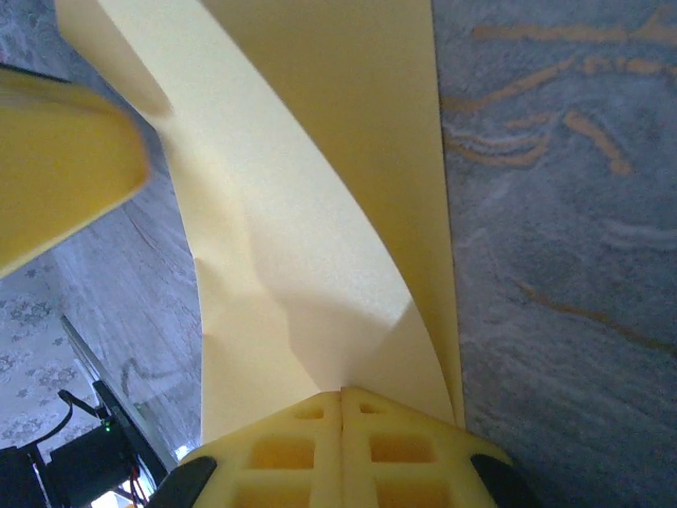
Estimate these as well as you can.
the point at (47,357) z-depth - 0.63 m
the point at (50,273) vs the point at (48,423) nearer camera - the point at (50,273)
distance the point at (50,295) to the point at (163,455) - 0.43 m
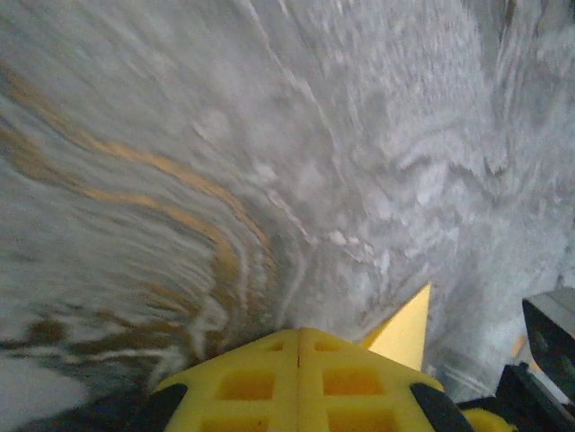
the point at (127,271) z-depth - 0.06 m
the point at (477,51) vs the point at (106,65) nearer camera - the point at (106,65)
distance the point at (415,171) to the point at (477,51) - 0.06 m
